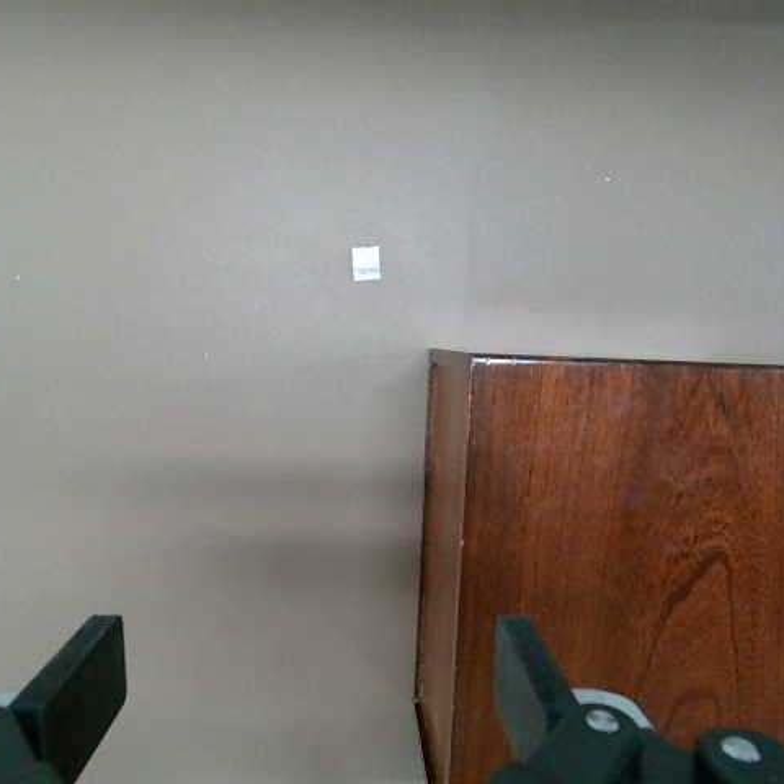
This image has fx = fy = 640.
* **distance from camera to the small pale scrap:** 22.3 inches
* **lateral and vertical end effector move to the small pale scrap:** Right: 0.9 inches, up: 6.0 inches
